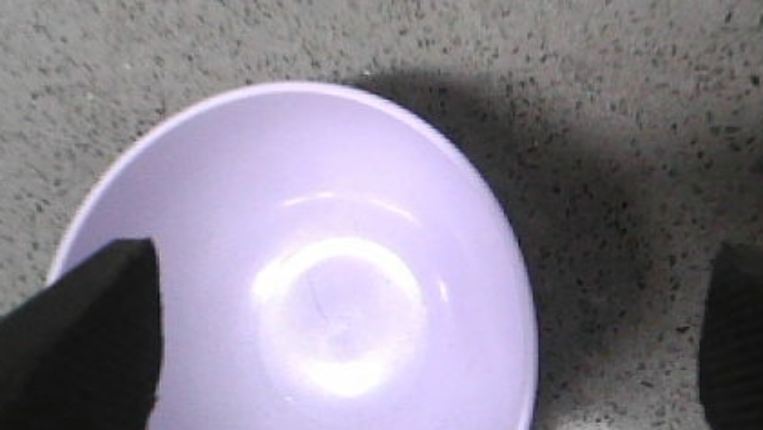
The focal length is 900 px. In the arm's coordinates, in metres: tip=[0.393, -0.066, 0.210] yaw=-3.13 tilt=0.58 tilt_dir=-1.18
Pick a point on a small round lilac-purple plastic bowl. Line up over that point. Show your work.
Small round lilac-purple plastic bowl: pixel (350, 376)
Going straight down, the gripper lands at: (522, 281)
Gap right in the image ≈ -0.054 m
Gap up in the image ≈ -0.029 m
Image right, in the arm's axes = (cos(yaw), sin(yaw)) = (cos(-3.13), sin(-3.13)) = (-1.000, -0.012)
Image up, in the arm's axes = (-sin(yaw), cos(yaw)) = (0.012, -1.000)
Move = gap right * image right + gap up * image up = -0.054 * (-1.000, -0.012) + (-0.029) * (0.012, -1.000) = (0.054, 0.030) m
Target = tip + move = (0.393, -0.066) + (0.054, 0.030) = (0.447, -0.036) m
Length of the move = sqrt(0.054^2 + 0.030^2) = 0.062 m
Lined up before the move (within 0.02 m)? 0.062 >= 0.02, so no
